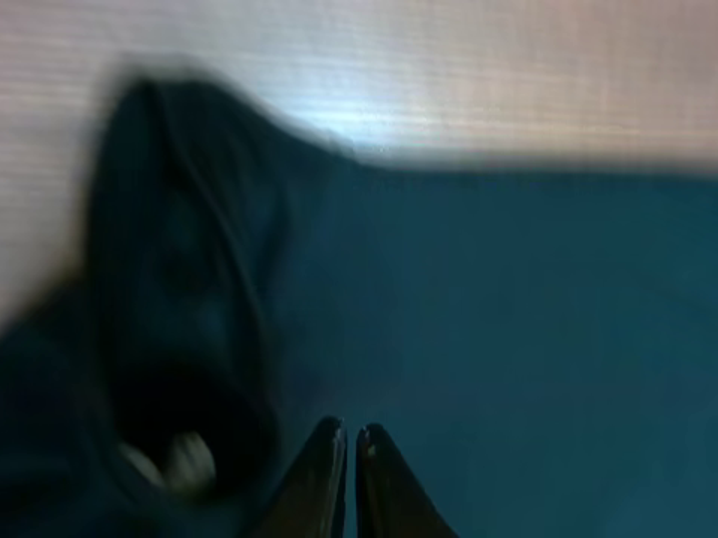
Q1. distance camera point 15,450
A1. 162 mm

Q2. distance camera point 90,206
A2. 167 mm

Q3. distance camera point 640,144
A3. 230 mm

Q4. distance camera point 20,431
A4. 161 mm

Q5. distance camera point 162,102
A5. 169 mm

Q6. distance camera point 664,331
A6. 245 mm

